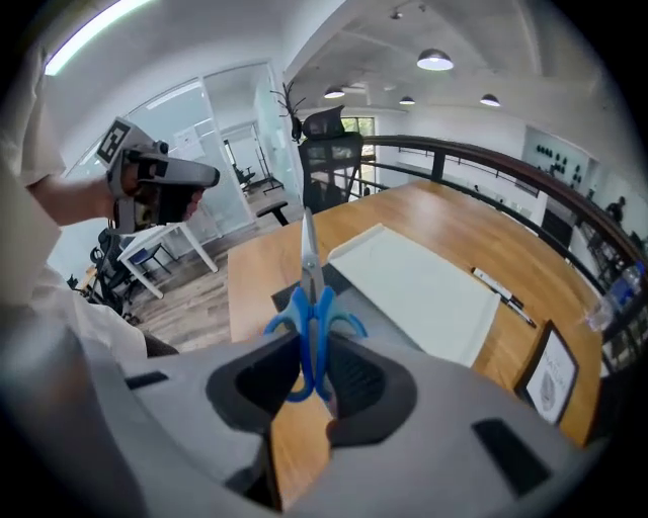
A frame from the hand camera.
[request] distance from camera to the point located at (415, 288)?
[reply] 18.4 centimeters
[request] Is the spot at pixel (186, 297) at a shallower depth than the spot at pixel (197, 228)? (Y/N)
[reply] Y
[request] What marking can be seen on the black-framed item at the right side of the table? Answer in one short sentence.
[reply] It has a grey, roundish design on a white background.
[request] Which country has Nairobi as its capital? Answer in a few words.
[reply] Kenya
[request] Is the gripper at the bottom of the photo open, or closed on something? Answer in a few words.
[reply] Closed on something
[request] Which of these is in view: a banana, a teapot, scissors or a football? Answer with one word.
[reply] Scissors
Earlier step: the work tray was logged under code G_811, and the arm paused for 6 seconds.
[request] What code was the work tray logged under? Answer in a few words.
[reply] G_811
